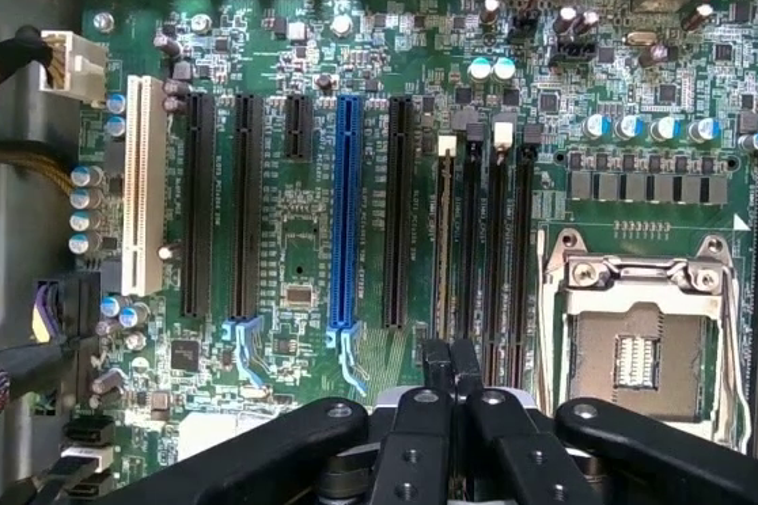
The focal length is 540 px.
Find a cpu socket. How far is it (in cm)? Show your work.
Pixel: (637, 340)
Edge pixels: (560, 333), (737, 341)
Apparent span = √((737 − 560)² + (341 − 333)²) = 177 px
True span ≈ 6.7 cm
Depth = focal length × true span / apparent span = 540 × 6.7 / 177 = 20.4 cm
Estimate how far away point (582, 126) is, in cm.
20.8
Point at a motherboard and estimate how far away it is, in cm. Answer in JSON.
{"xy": [298, 251], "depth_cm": 21.7}
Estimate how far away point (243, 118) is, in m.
0.21
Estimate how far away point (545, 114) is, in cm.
21.0
